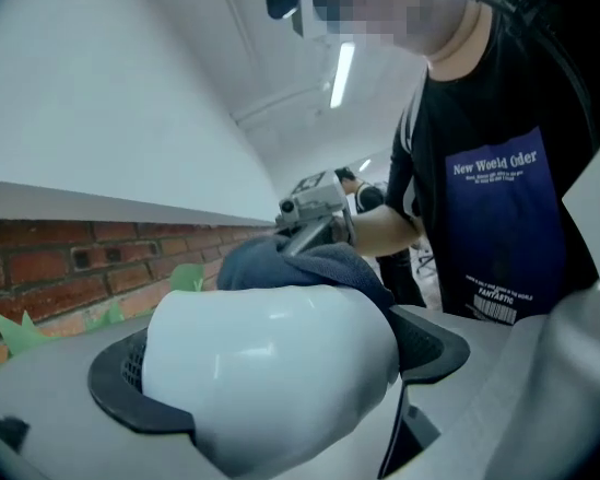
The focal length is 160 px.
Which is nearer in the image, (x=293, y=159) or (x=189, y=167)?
(x=189, y=167)

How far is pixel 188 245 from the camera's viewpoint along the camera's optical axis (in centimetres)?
51.6

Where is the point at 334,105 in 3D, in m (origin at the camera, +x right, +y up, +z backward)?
(0.596, 2.176, -2.199)

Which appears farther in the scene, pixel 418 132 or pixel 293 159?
pixel 293 159

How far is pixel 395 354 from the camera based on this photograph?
76mm

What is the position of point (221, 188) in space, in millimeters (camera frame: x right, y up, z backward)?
(-336, 219, -642)

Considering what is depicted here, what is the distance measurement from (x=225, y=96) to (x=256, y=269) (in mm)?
2390

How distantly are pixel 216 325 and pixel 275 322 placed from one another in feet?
0.08

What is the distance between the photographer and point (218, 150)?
763 millimetres

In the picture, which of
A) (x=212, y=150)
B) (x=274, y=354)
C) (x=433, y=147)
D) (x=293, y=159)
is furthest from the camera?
(x=293, y=159)

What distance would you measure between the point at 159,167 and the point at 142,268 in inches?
9.93

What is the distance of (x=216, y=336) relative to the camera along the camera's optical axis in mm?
59

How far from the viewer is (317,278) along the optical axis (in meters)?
0.10

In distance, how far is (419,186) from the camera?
223 mm

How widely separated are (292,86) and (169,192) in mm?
2025

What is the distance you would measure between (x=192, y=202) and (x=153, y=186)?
5.34 inches

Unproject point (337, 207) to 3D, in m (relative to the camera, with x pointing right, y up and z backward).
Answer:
(0.048, 0.042, -0.208)

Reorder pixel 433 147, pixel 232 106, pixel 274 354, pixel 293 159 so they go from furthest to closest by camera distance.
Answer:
pixel 293 159 > pixel 232 106 > pixel 433 147 > pixel 274 354

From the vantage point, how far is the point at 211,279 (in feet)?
1.89

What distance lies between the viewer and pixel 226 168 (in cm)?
80.6

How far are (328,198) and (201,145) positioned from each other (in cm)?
68.6

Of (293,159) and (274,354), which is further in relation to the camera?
(293,159)

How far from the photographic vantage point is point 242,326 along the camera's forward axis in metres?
0.06
